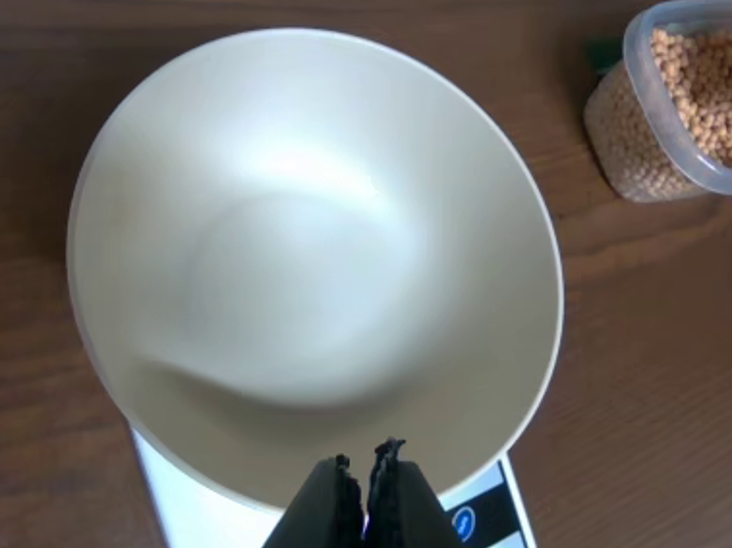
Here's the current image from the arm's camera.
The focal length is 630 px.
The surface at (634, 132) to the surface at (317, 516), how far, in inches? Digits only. 13.4
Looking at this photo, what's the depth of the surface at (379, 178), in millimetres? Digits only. 277
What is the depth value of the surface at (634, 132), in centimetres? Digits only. 35.4
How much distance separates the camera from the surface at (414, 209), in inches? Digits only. 11.0
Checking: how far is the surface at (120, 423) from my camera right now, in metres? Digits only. 0.259
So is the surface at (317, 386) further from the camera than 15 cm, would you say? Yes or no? yes
